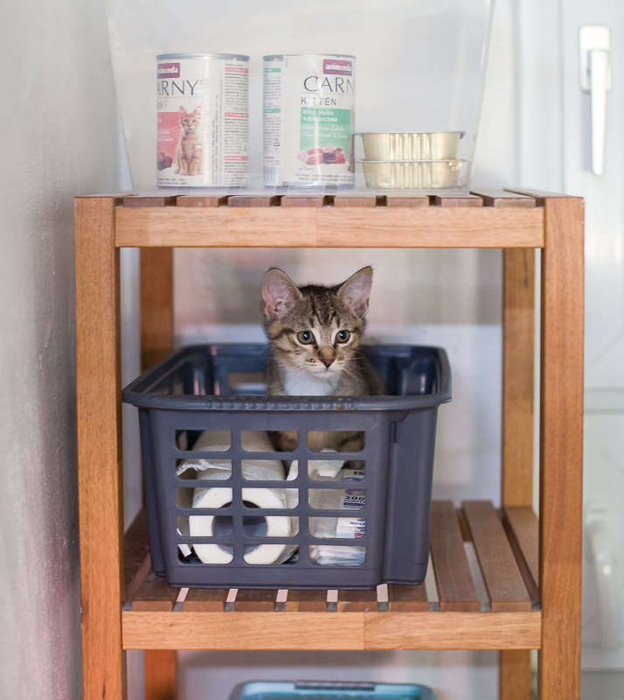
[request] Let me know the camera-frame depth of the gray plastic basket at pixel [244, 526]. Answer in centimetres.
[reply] Looks like 113.7 centimetres.
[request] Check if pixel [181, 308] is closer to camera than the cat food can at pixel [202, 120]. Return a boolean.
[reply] false
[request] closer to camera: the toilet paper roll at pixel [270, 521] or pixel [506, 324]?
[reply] It looks like the toilet paper roll at pixel [270, 521] is nearer.
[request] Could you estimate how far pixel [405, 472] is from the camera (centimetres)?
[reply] Its depth is about 105.2 centimetres.
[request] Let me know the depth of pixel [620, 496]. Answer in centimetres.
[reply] About 142.3 centimetres from the camera.
